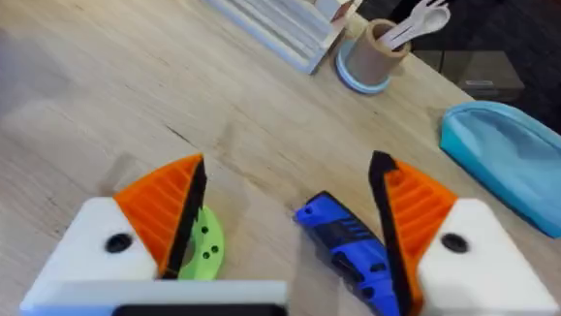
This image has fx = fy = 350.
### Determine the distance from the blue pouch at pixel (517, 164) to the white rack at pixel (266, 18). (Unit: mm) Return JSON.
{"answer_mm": 354}

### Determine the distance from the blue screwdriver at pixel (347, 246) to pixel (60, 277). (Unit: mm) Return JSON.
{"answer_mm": 253}

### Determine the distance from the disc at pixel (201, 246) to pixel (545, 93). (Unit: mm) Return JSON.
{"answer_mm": 2394}

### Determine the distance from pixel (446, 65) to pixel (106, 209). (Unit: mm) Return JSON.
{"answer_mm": 1748}

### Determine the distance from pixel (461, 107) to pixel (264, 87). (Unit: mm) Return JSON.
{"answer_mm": 246}

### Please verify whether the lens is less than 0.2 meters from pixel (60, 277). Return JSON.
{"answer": true}

